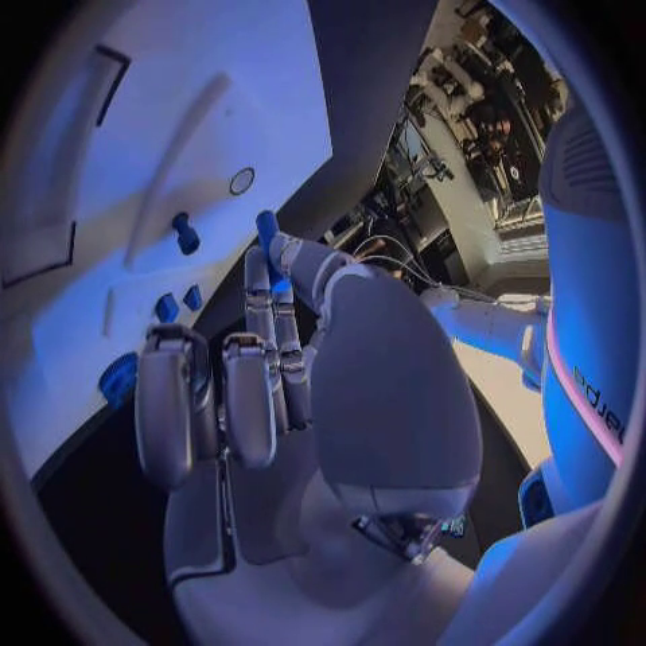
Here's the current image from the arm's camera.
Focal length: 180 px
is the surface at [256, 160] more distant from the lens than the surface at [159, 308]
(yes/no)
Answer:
no
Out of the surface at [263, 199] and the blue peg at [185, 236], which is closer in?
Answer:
blue peg at [185, 236]
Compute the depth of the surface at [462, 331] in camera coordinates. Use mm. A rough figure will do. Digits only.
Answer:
358
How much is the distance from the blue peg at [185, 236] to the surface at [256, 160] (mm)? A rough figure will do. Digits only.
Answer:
68
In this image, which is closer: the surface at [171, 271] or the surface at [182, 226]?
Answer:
surface at [182, 226]
